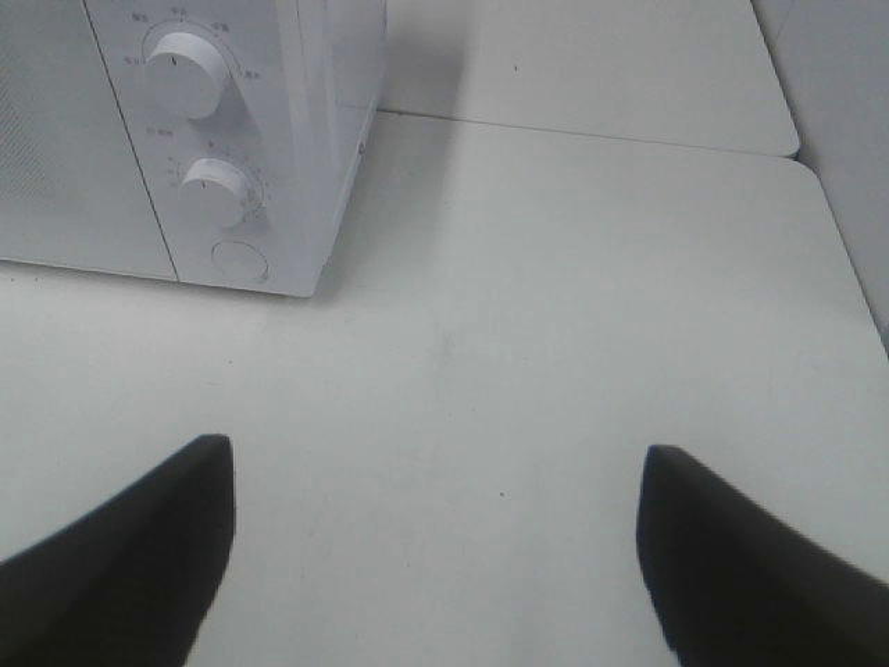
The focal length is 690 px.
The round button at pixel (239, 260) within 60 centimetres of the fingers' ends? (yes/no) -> Yes
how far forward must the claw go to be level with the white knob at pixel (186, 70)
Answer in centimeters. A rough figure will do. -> 24 centimetres
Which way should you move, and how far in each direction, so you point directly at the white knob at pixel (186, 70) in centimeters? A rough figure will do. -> Left 11 centimetres / up 6 centimetres
